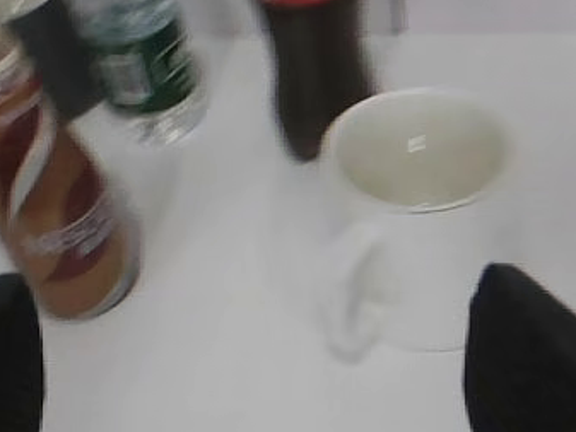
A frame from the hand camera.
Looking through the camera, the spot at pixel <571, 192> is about 46.6 cm away.
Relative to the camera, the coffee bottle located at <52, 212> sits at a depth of 38.8 cm.
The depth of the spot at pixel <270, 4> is 44.0 cm.
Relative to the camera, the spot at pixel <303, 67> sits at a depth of 46.3 cm.
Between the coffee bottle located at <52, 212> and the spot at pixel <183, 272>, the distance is 9.3 cm.
